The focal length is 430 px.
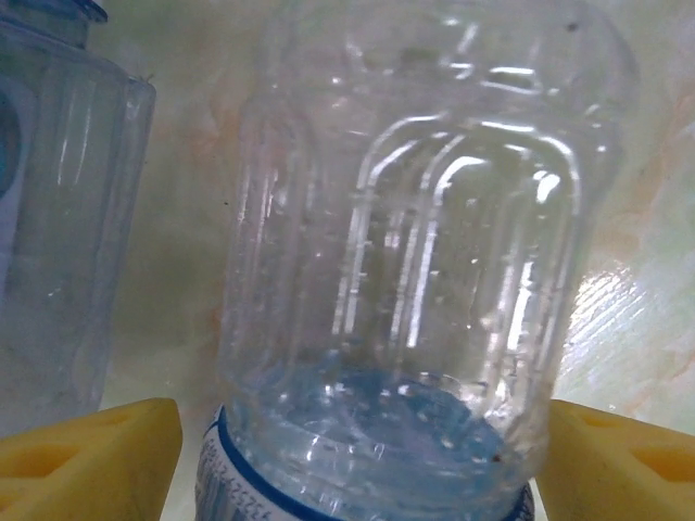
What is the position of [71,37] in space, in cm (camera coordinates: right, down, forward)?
(-6.5, -5.3, 10.0)

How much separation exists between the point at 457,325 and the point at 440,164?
0.042 m

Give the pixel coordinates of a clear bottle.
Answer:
(413,250)

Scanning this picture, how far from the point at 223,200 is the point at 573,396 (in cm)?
11.1

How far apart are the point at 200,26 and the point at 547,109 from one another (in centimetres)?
8.7

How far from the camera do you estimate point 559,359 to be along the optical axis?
4.65 inches

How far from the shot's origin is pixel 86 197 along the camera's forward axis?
10.7cm

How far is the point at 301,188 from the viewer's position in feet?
0.348

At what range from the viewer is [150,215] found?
0.108 meters

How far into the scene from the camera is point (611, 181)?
0.361ft

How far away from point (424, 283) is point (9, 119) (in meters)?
0.110

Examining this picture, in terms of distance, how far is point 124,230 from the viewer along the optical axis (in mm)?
109

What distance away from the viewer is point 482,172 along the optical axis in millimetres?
106

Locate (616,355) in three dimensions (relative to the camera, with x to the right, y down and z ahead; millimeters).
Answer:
(75, 27, 119)

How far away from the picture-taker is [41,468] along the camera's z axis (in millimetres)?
69
